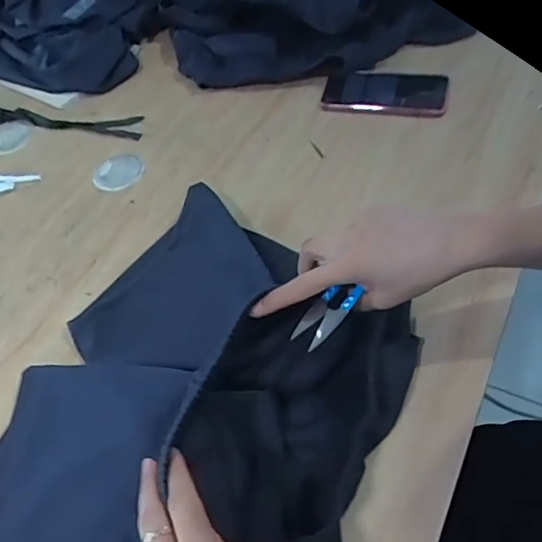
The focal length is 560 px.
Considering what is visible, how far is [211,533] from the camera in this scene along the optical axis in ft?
0.989

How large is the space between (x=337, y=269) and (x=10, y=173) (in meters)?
0.520

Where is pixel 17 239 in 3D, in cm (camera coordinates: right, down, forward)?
(-30.4, -3.8, 66.9)

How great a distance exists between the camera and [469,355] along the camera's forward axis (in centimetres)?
51.2

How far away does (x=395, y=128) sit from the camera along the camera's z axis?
2.327 ft

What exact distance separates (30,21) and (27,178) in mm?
305

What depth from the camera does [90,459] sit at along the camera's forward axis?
47.9cm

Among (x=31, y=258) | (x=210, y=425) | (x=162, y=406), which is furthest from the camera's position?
(x=31, y=258)

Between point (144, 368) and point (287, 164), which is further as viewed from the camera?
point (287, 164)

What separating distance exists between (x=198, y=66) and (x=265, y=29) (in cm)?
11.0

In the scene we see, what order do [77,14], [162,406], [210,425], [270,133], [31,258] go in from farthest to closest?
[77,14] → [270,133] → [31,258] → [162,406] → [210,425]

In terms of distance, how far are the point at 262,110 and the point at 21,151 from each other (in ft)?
1.100

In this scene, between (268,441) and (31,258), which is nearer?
(268,441)

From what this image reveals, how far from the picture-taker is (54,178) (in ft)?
2.430

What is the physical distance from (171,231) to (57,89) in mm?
374

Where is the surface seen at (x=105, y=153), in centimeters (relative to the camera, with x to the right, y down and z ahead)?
(-22.5, -15.9, 75.7)

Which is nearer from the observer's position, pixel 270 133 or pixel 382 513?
pixel 382 513

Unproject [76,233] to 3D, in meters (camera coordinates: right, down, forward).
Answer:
(-0.236, -0.046, 0.678)

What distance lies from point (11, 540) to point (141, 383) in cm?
15.8

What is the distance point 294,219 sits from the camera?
2.093ft

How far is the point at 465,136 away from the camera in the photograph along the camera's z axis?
68.1cm

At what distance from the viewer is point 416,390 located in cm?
49.2

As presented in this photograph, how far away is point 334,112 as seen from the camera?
738 mm
